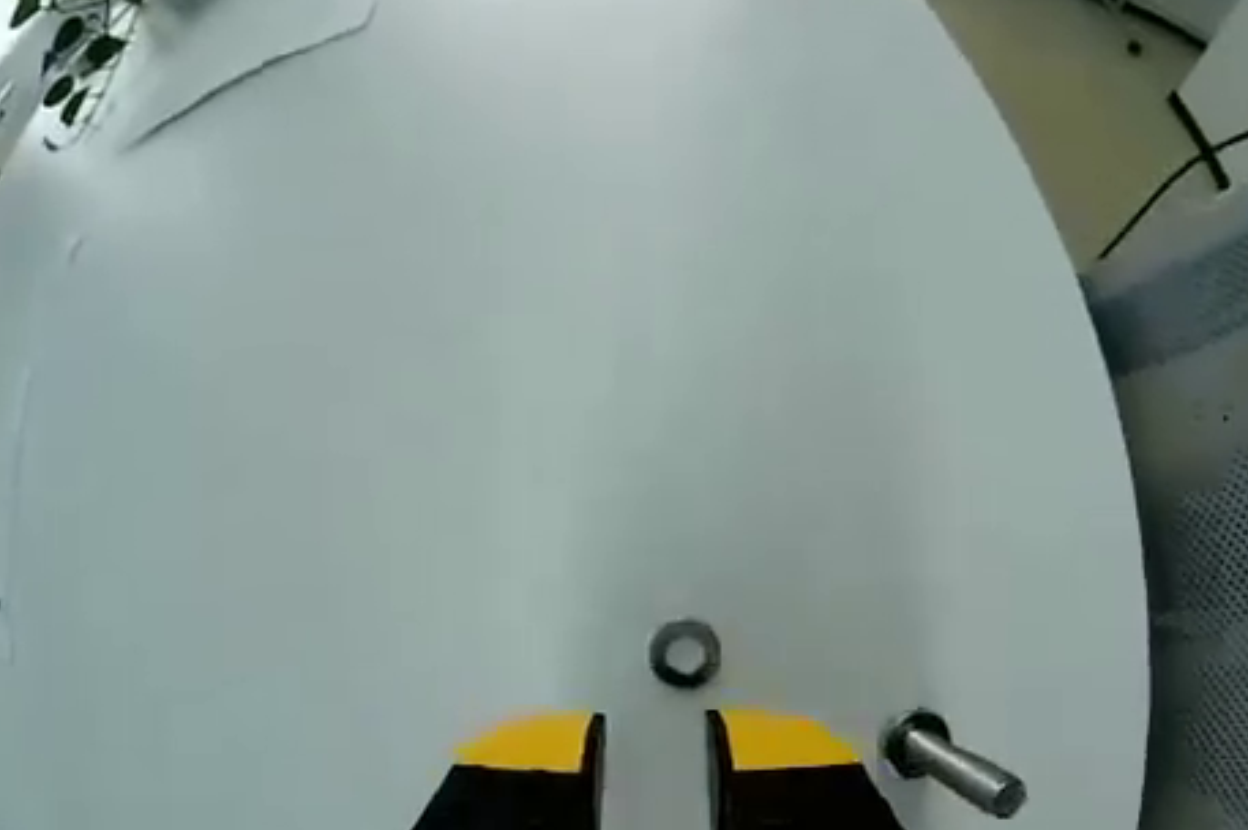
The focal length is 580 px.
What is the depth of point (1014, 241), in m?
0.174
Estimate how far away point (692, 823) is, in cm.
13.8
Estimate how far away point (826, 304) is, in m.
0.173
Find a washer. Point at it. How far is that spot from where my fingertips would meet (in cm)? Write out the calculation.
Where the fingertips would meet: at (633, 677), depth ~ 12.4 cm
Washer: at (681, 653), depth ~ 15.1 cm
Forward = object depth - fingertip depth = 15.1 - 12.4 = 2.7 cm
Right of the fingertips ~ 1.3 cm
Down from the fingertips ~ 0.4 cm
Distance = sqrt(forward**2 + right**2 + down**2) = sqrt(2.7**2 + 1.3**2 + 0.4**2) = 3.0 cm
